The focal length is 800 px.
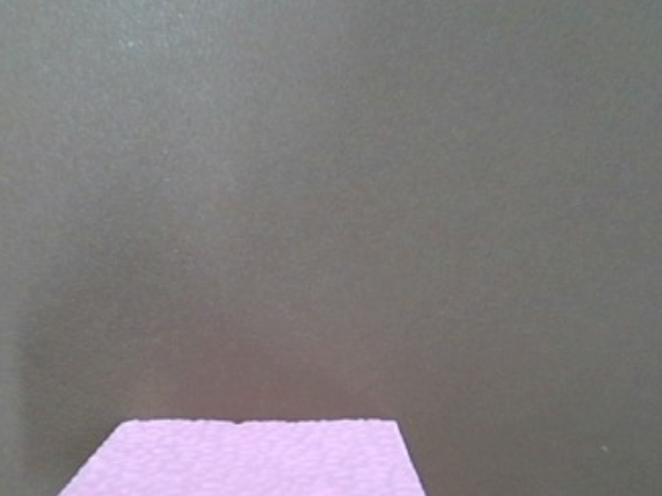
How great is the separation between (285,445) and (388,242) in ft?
0.162

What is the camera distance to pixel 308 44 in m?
0.172

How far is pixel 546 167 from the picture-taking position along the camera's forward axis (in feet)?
0.572

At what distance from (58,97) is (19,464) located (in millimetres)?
81

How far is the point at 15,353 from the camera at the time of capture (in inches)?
6.74

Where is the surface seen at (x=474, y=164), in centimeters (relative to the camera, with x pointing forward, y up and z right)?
(17.4, 1.8, 3.1)

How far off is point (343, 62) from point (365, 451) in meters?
0.081

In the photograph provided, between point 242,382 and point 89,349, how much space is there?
3.5cm

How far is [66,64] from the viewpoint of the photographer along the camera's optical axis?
17.1cm

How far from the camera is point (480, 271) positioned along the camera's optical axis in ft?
0.572

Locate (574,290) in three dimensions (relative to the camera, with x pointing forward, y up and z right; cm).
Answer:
(17.5, -0.9, 5.3)

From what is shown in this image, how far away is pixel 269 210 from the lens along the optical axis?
173mm

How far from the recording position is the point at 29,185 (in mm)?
171

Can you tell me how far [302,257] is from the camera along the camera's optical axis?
0.569 ft

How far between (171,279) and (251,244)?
0.75 inches

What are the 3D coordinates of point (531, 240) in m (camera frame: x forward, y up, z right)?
(0.175, 0.001, 0.044)

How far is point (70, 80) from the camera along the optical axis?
171 mm

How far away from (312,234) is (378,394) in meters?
0.038
